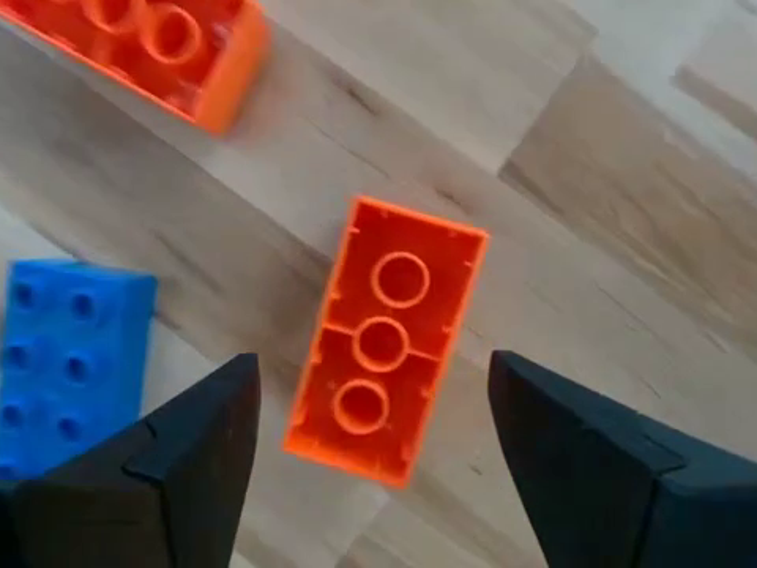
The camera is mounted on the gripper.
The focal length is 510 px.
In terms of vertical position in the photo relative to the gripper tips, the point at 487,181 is further up.
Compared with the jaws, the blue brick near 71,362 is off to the left.
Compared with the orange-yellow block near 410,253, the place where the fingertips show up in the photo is lower.
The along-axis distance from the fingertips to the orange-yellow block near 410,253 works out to 2.1 centimeters.
